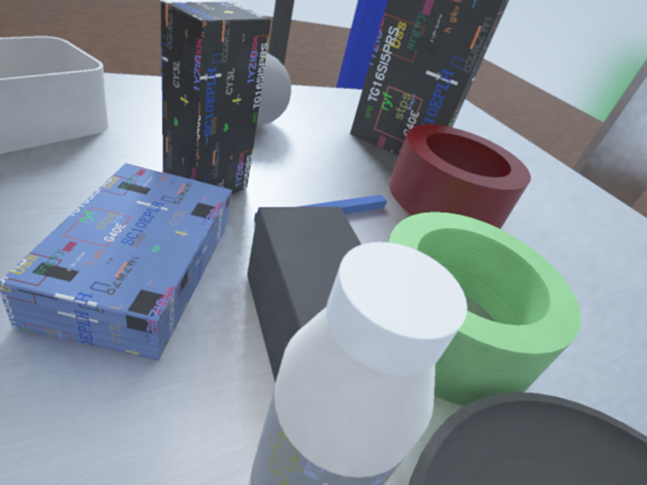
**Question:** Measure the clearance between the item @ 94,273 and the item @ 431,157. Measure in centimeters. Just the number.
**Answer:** 15.3

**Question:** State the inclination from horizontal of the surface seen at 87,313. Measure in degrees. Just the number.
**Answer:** 90

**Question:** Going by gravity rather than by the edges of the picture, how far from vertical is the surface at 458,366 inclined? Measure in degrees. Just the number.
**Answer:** 0

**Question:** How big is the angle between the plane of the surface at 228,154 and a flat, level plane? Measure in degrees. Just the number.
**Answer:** 90

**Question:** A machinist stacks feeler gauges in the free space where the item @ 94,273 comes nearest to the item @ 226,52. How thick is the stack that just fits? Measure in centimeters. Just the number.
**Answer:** 0.6

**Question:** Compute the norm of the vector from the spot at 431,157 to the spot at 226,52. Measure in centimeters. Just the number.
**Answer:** 17.7

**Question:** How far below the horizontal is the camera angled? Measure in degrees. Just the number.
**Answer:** 38

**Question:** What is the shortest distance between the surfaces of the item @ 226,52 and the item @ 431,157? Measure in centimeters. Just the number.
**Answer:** 12.8

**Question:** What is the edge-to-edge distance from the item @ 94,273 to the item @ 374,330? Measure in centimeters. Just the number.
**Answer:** 6.5

